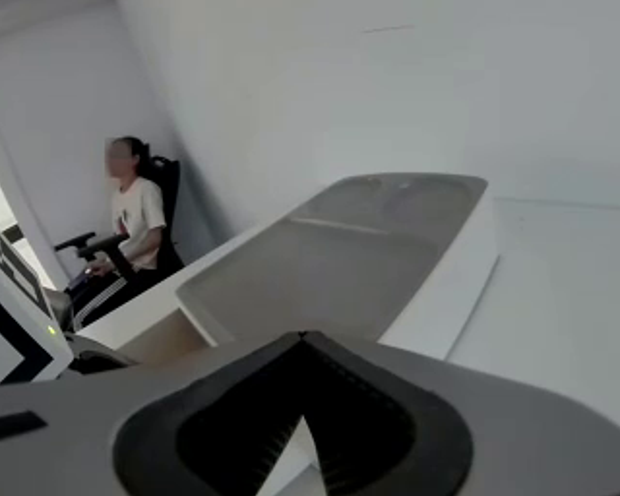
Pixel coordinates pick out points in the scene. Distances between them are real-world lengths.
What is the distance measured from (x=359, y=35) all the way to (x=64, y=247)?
5.949ft

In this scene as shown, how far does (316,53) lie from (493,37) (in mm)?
300

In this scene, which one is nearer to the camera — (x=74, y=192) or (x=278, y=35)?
(x=278, y=35)

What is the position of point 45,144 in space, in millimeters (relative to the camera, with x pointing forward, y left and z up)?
(1251, 1524, 530)

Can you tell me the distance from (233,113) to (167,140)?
106.2 cm

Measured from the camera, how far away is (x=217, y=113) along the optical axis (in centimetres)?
86.9

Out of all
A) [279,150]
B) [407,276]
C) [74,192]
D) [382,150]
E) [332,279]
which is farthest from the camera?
[74,192]

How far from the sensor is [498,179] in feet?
1.115

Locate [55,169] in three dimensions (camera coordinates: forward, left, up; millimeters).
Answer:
(1325, 1482, 396)

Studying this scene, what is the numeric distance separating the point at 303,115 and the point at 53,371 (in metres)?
0.576

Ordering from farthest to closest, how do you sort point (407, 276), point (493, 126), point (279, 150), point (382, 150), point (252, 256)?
point (279, 150)
point (382, 150)
point (493, 126)
point (252, 256)
point (407, 276)

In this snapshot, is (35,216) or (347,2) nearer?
(347,2)

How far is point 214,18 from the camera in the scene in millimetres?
591

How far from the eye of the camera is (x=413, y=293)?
0.170m

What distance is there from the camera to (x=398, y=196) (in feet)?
0.904

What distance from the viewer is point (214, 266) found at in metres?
0.277

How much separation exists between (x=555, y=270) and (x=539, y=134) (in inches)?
6.24

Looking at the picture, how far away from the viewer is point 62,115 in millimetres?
1253

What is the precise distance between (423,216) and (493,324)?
107 mm

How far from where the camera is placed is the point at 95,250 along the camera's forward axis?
102.3cm

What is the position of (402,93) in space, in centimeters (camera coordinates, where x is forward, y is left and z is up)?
(37.2, -13.5, 21.8)

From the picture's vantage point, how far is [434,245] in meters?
0.198

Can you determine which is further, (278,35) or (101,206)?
(101,206)
